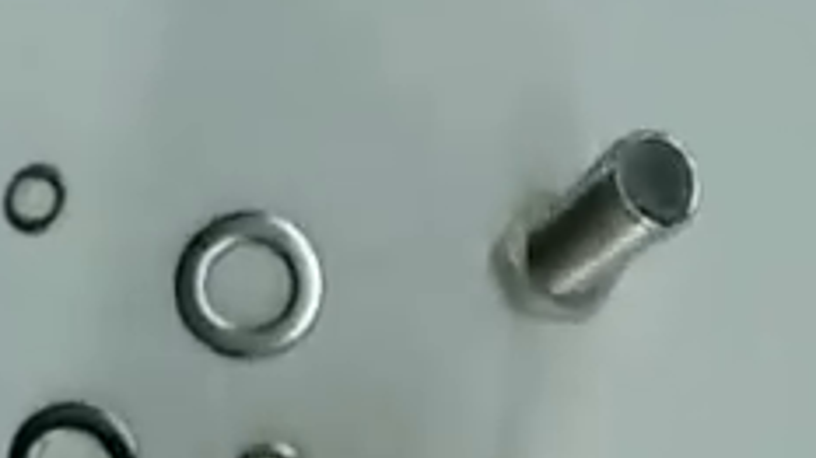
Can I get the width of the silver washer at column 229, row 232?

~3.4 centimeters

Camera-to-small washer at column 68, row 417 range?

~16.4 centimeters

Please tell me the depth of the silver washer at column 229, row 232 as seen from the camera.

~17.8 centimeters

